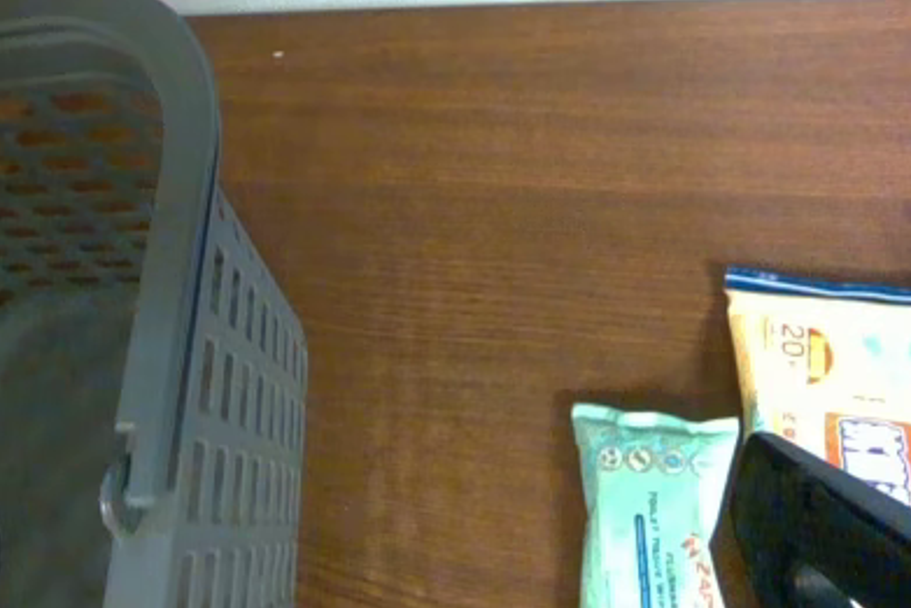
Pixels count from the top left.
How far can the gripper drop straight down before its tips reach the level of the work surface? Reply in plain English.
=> The drop is 373 millimetres.
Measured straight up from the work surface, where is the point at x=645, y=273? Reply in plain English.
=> It's 0 millimetres up.
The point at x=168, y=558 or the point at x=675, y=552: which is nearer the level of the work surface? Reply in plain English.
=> The point at x=675, y=552 is lower.
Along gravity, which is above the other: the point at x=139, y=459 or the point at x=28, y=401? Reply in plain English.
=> It's the point at x=139, y=459.
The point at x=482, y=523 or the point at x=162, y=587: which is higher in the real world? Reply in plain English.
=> The point at x=162, y=587 is higher.
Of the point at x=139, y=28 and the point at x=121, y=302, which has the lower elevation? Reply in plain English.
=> It's the point at x=121, y=302.
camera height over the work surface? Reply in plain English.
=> The camera is at 471 millimetres.
